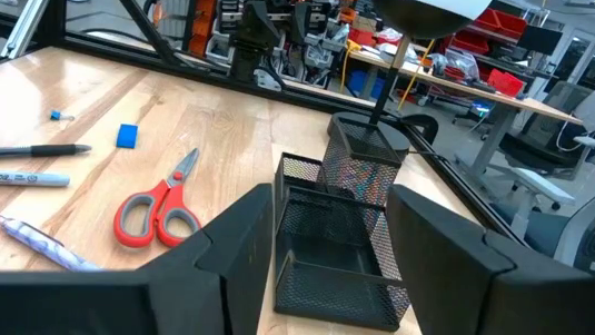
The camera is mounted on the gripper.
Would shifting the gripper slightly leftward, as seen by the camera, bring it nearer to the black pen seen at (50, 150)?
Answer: yes
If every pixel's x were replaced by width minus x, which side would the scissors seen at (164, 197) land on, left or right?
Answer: right
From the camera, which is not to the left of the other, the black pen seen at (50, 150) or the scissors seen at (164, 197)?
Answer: the scissors
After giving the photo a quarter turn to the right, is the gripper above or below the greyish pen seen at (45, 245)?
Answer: below
